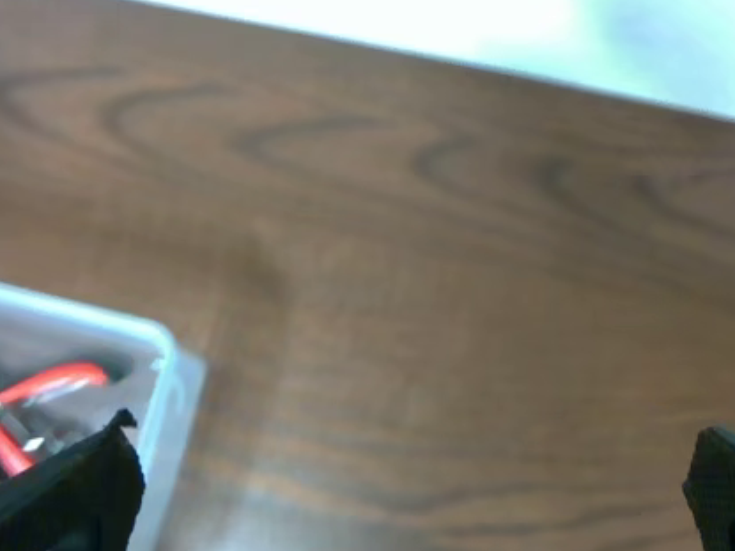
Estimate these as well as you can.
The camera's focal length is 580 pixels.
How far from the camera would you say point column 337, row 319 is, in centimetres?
41.0 centimetres.
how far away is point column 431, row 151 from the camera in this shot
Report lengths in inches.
17.3 inches.
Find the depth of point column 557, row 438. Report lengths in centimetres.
38.4 centimetres.
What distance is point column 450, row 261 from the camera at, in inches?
16.4 inches.
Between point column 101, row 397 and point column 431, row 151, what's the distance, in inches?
11.5 inches.
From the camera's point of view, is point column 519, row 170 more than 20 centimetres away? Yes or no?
Yes.
